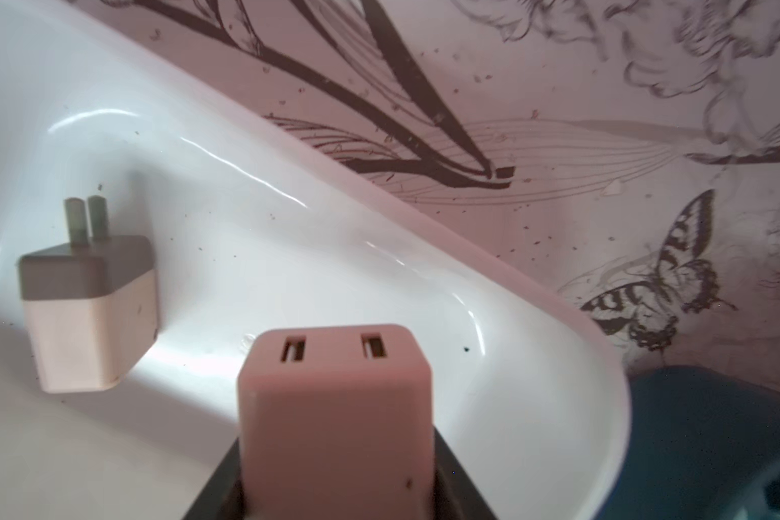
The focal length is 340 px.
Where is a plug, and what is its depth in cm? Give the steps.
Position in the image: (334, 388)
Endpoints: (240, 448), (433, 441)
Span in the image = sqrt((433 - 240)**2 + (448 - 441)**2) = 193 px
True span ~ 3.9 cm
Depth = focal length * true span / span in the image = 340 * 3.9 / 193 = 6.9 cm
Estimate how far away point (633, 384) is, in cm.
17.8
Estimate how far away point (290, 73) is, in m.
0.14
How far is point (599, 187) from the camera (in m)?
0.16
